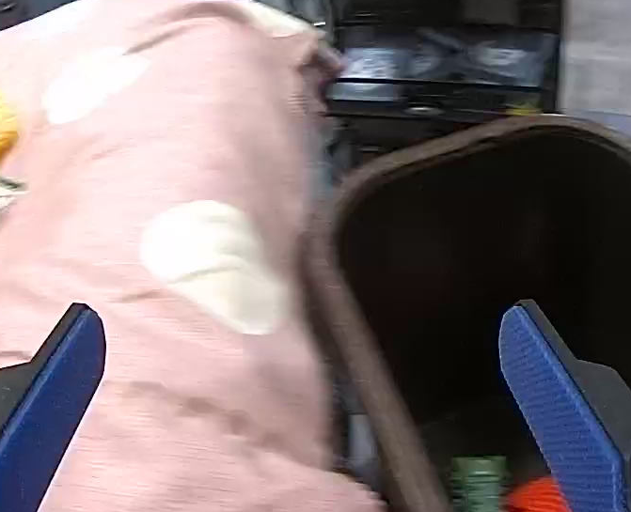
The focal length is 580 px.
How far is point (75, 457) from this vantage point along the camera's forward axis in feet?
0.52

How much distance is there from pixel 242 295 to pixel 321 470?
8.1 cm

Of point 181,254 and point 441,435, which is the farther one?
point 441,435

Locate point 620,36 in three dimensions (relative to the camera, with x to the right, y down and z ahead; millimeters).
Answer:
(1216, -821, 1935)

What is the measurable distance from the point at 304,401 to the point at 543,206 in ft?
0.77

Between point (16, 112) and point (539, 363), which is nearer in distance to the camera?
point (539, 363)

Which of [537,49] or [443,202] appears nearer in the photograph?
[443,202]

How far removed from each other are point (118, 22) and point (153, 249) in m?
0.29

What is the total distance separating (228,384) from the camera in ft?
0.63

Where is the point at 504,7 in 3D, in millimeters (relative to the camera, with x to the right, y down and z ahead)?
(264, -333, 712)

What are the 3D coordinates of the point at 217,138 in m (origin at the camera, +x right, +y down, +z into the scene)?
(-0.052, -0.062, 0.299)

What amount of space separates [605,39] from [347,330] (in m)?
2.19

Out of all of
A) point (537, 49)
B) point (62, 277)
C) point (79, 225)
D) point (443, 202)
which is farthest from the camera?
point (537, 49)

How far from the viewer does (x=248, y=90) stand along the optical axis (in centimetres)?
34.9

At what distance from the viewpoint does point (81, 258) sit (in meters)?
0.23

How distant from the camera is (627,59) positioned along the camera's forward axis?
181.5 cm

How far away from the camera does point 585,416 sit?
0.08m

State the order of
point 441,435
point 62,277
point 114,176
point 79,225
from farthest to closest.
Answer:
point 441,435 > point 114,176 > point 79,225 > point 62,277

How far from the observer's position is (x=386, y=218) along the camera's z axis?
1.115ft

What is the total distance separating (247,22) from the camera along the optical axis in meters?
0.44

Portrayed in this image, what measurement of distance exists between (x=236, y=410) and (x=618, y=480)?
13.6 centimetres

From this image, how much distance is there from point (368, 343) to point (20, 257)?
0.17 metres

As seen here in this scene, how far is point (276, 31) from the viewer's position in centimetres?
45.7
